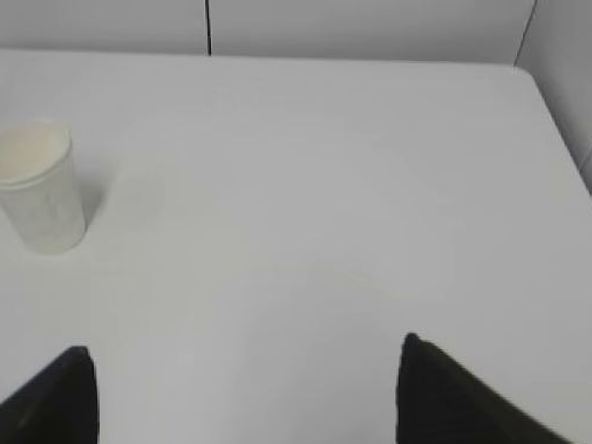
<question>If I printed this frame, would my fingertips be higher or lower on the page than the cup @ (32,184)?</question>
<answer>In the frame, the fingertips appear lower than the cup @ (32,184).</answer>
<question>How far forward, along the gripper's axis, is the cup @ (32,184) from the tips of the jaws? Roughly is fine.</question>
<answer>31 centimetres along the approach axis.</answer>
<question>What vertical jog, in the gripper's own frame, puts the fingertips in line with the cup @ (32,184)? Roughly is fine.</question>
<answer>It's 5 centimetres down.</answer>
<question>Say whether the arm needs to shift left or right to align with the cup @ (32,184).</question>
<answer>Pretty sure it's left.</answer>
